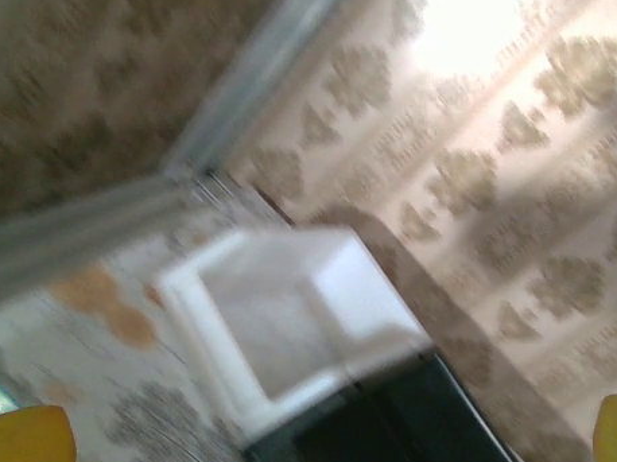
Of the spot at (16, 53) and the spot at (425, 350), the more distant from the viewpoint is the spot at (425, 350).
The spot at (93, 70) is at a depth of 34.0 cm.
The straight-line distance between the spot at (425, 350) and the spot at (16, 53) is 33.0 cm.
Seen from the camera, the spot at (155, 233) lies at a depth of 42.1 cm.
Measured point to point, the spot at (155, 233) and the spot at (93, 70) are 13.4 cm apart.
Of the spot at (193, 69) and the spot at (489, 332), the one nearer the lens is the spot at (193, 69).
